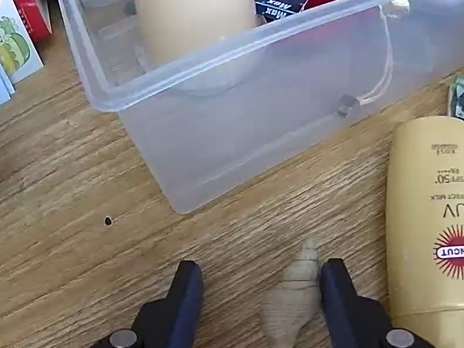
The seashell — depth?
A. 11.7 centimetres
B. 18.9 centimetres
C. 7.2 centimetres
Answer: A
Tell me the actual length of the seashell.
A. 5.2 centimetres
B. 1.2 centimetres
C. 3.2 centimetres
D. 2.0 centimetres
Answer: C
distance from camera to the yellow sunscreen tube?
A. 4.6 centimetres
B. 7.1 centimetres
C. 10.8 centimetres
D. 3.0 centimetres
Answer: C
